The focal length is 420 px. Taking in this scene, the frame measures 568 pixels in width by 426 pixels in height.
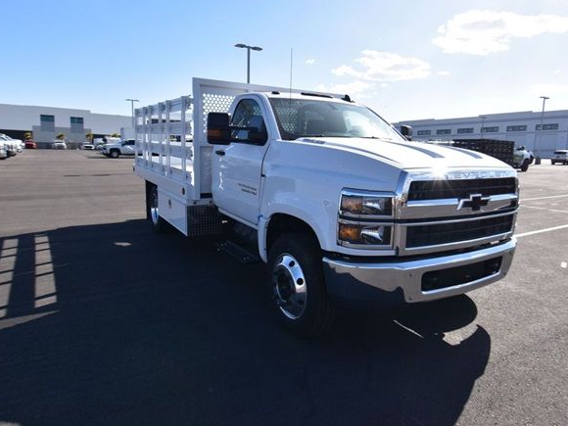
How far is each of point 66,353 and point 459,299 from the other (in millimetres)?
3948

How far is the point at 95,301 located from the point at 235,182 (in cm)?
197

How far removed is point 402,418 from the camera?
2.68 m

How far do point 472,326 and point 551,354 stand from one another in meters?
0.68

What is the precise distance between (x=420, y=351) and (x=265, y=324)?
1.42 m

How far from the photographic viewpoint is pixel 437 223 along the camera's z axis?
311 centimetres

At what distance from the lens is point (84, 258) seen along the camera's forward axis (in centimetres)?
612

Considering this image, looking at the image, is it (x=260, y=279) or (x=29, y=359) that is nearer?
(x=29, y=359)

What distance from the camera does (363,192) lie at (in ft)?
9.78

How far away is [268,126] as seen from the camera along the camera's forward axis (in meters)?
4.23

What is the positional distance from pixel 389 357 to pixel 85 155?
5054cm

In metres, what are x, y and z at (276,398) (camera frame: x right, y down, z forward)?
(-0.05, 1.27, 2.88)

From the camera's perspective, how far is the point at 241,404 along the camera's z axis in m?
2.79

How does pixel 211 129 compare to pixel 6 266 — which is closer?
pixel 211 129

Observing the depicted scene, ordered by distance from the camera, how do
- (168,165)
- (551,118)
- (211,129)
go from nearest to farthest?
(211,129), (168,165), (551,118)

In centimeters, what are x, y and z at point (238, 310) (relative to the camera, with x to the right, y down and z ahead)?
(-47, 101, 432)

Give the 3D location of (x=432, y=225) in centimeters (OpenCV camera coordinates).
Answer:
(111, 9, 311)

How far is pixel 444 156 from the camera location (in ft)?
11.1

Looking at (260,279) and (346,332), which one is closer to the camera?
(346,332)

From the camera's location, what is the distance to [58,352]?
344 cm

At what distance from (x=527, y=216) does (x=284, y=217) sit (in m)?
8.85

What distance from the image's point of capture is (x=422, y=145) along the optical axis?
3.83m

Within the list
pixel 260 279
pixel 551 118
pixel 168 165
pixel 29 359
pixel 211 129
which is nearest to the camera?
pixel 29 359
